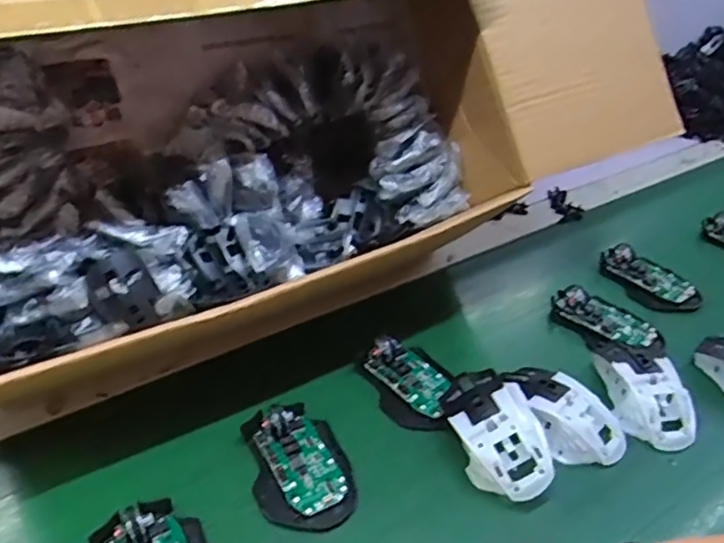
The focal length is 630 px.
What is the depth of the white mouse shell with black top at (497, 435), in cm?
49.6
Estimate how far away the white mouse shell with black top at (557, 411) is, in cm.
52.9
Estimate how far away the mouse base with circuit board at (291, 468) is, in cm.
48.7
